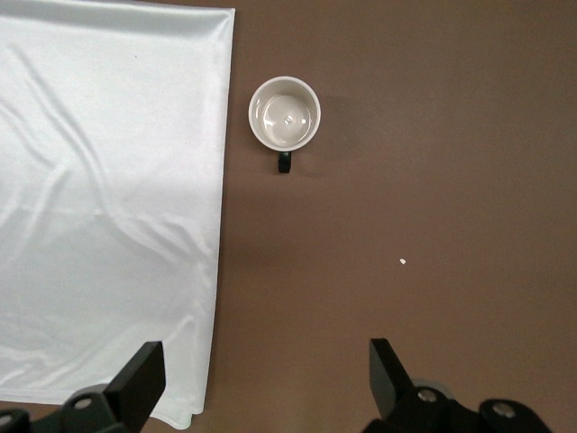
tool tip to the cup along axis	39 centimeters
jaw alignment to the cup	1 centimeter right and 19 centimeters up
